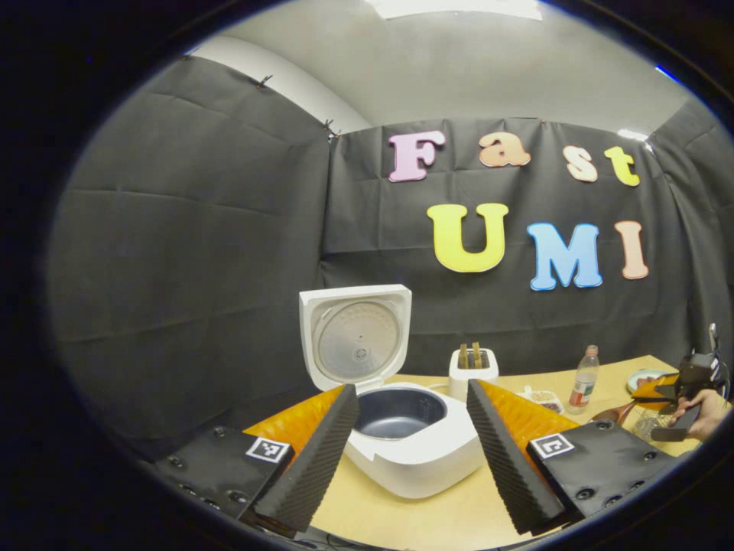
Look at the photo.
Is an open white rice cooker in the frame? True or false?
Answer: True
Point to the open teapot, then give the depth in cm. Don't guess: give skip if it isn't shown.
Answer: skip
